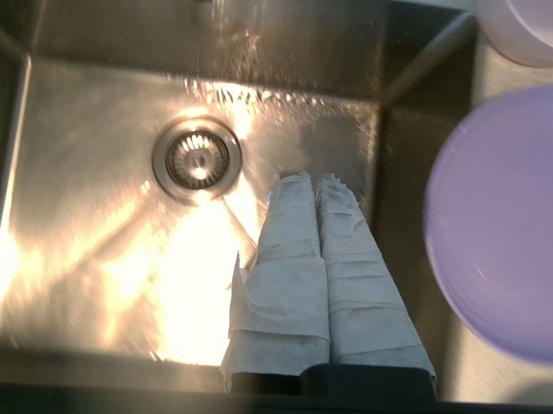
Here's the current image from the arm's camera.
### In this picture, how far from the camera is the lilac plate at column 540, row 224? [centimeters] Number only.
28

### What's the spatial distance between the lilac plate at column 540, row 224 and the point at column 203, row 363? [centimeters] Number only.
40

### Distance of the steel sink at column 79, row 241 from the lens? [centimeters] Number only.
48

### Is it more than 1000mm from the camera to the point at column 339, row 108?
no

